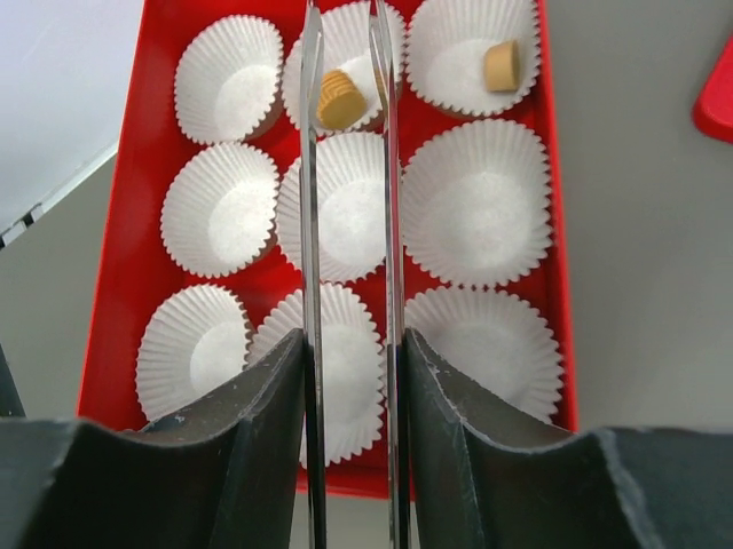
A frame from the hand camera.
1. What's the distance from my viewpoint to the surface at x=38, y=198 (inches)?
Approx. 14 inches
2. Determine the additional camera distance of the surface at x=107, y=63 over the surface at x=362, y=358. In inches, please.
Approx. 4 inches
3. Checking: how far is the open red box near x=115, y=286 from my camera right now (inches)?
Approx. 8 inches
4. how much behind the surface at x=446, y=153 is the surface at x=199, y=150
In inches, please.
Approx. 2 inches
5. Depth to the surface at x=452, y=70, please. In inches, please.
Approx. 9 inches
